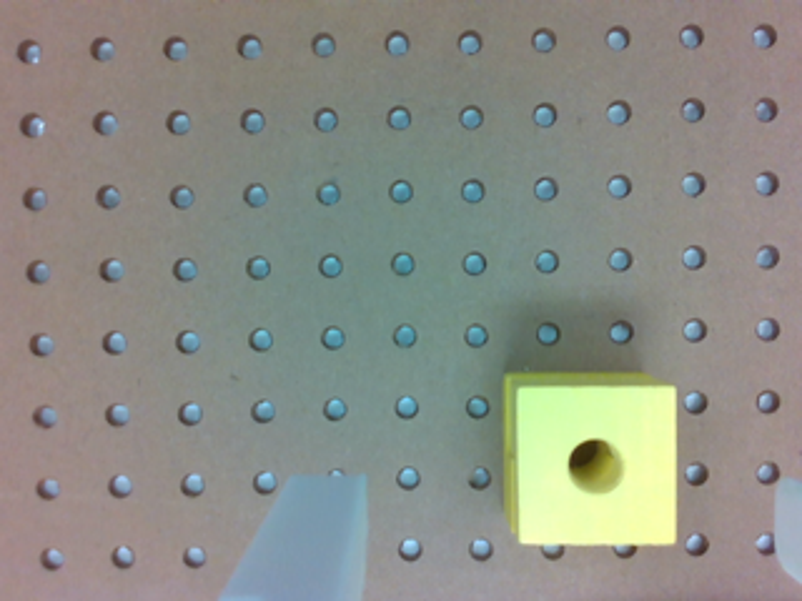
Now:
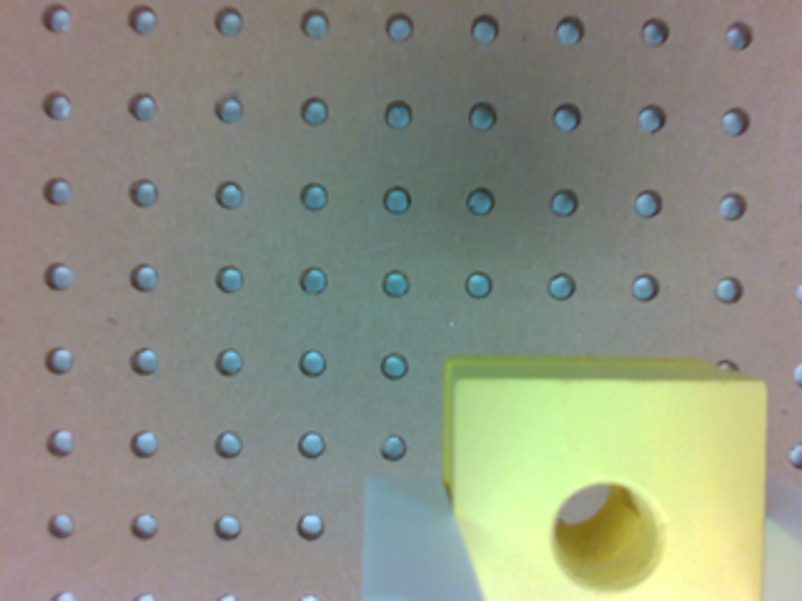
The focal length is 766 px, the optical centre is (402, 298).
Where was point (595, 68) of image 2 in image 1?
[641, 144]
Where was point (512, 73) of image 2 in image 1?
[569, 152]
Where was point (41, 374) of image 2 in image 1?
[174, 425]
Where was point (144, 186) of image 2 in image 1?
[257, 261]
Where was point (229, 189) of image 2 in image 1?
[329, 260]
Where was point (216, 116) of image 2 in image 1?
[317, 200]
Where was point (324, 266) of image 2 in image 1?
[413, 323]
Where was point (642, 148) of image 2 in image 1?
[685, 211]
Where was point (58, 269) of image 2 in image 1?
[187, 335]
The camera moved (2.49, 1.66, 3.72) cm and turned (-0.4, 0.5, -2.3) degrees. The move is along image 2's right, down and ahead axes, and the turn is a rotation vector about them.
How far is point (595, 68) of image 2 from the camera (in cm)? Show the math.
In image 1: (641, 144)
Lens distortion: small
Without the rotation = (641, 144) rotated by (0.4, -0.5, 2.3) degrees = (640, 148)
Parallax in y = 148 - 68 = 80 px
Pixels from centre = 148 - 298 = -150 px
Depth = (focal length * move down - pixels from centre * move ahead) / parallax = (766 * 1.66 - (-150) * 3.72) / 80 = (1271.56 - (-558)) / 80 = 1829.56 / 80 = 22.9 cm
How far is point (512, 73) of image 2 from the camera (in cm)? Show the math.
In image 1: (569, 152)
Lens distortion: small
Without the rotation = (569, 152) rotated by (0.4, -0.5, 2.3) degrees = (568, 153)
Parallax in y = 153 - 73 = 80 px
Pixels from centre = 153 - 298 = -145 px
Depth = (focal length * move down - pixels from centre * move ahead) / parallax = (766 * 1.66 - (-145) * 3.72) / 80 = (1271.56 - (-539.4)) / 80 = 1810.96 / 80 = 22.6 cm
